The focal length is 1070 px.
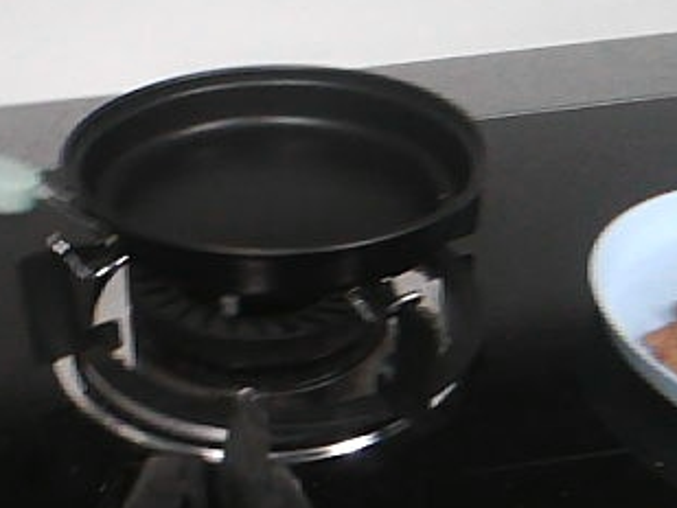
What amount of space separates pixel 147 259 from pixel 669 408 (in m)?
0.21

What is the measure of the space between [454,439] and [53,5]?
1.261ft

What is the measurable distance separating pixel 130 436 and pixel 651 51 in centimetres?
48.1

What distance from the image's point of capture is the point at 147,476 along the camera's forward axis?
11.4 centimetres

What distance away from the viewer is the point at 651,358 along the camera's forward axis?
1.348 feet

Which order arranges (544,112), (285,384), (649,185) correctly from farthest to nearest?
(544,112) → (649,185) → (285,384)

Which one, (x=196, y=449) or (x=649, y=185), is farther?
(x=649, y=185)

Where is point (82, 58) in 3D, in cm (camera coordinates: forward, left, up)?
(66.1, 15.9, 12.2)

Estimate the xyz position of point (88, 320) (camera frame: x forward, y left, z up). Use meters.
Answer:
(0.414, 0.098, -0.026)

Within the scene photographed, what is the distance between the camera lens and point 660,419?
1.372 ft

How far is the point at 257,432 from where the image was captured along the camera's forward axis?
0.12m

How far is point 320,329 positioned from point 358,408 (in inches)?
1.27

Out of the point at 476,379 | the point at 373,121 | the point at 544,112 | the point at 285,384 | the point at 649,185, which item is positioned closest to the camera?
the point at 285,384

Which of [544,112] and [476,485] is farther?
[544,112]

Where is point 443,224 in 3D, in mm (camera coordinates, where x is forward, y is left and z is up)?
(370, -35, 10)

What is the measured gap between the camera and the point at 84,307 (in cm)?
40.8

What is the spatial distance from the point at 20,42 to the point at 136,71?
7.4 centimetres

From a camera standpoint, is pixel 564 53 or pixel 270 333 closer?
pixel 270 333

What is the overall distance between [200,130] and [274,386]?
0.431ft

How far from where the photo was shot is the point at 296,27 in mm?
687

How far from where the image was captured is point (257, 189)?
1.471 ft

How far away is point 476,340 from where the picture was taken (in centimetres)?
44.2

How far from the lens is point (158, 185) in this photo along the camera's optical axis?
44.1 centimetres
